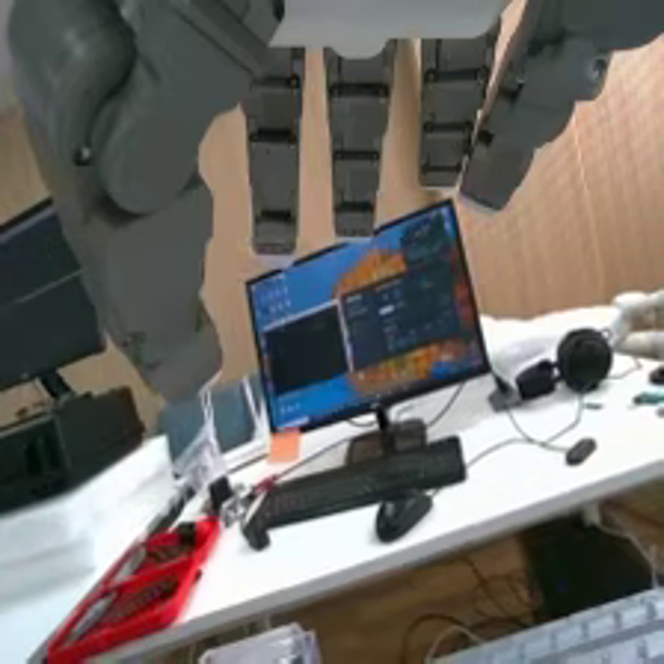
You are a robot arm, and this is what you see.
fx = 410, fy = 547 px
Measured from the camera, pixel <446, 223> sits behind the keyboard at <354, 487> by 6.0 in.
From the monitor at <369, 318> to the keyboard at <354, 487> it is 12.5 in.
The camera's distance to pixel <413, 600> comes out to 67.5 in.
